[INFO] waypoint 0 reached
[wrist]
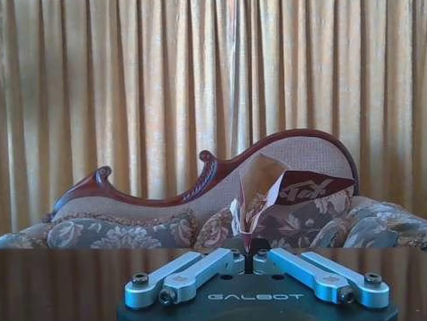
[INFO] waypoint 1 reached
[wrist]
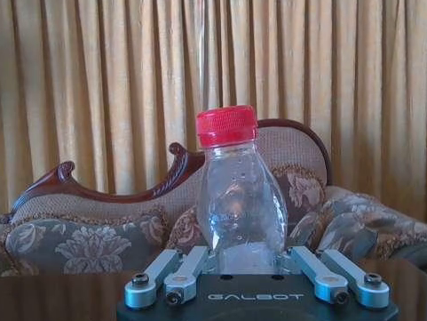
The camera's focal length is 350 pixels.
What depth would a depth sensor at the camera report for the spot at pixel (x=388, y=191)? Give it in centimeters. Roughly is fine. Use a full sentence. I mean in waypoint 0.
The camera is separated from the spot at pixel (x=388, y=191) by 235cm.
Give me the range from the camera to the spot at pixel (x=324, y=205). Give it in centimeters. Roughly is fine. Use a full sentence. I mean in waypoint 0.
The camera sees the spot at pixel (x=324, y=205) at a depth of 154cm.
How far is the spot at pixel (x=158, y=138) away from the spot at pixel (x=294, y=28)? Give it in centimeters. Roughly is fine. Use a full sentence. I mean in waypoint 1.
distance from the spot at pixel (x=158, y=138) to the spot at pixel (x=294, y=28) is roughly 117cm
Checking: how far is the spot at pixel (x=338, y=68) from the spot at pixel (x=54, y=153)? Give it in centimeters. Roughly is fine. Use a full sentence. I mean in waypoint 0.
The straight-line distance between the spot at pixel (x=338, y=68) and the spot at pixel (x=54, y=153) is 208cm.
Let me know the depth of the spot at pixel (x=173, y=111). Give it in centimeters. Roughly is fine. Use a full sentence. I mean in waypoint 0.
The distance between the camera and the spot at pixel (x=173, y=111) comes out to 242cm.
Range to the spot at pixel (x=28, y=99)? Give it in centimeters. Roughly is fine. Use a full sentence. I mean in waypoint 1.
The spot at pixel (x=28, y=99) appears at a camera distance of 228cm.
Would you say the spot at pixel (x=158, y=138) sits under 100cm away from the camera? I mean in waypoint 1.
Nope.
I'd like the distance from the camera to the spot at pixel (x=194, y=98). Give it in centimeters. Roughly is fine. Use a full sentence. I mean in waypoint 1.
The camera is separated from the spot at pixel (x=194, y=98) by 230cm.
